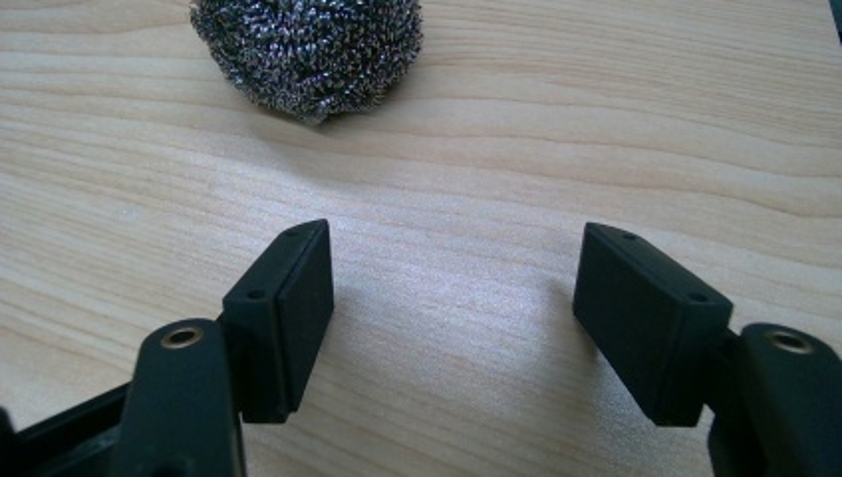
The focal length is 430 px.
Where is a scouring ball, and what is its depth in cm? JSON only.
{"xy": [314, 54], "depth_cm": 11.2}
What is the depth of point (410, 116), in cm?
13.9
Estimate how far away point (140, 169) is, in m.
0.13
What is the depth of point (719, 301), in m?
0.06
